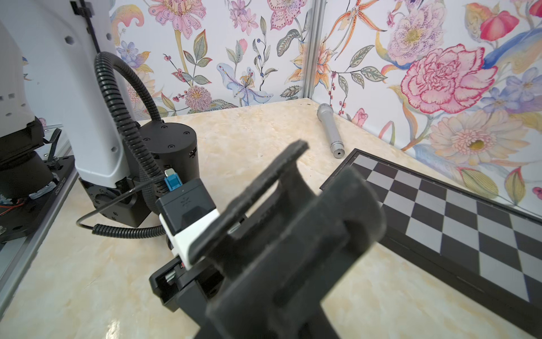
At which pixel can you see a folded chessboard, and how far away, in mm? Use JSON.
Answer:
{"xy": [457, 223], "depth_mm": 262}

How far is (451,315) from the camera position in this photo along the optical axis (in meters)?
0.216

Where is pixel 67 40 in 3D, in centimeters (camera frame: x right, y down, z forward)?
(-15.7, -9.0, 15.1)

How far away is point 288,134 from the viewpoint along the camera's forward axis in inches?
20.91

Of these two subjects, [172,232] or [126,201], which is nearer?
[172,232]

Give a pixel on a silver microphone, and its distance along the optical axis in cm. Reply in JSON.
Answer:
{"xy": [329, 129], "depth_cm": 49.2}

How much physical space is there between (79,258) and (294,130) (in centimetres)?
48.6

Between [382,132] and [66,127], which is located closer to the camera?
[66,127]

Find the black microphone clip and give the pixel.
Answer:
[296, 223]

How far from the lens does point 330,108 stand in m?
0.558

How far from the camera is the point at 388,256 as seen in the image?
0.874ft

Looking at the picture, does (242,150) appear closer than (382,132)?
Yes

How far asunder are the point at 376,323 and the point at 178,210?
242mm

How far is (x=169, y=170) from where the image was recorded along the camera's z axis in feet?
0.551

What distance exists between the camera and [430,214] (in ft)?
0.895

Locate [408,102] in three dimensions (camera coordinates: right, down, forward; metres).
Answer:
(0.354, -0.137, 0.465)

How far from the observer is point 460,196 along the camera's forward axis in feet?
0.984

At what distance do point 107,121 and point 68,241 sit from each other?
21.6cm

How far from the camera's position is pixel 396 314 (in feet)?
0.710

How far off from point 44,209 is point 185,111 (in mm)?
438
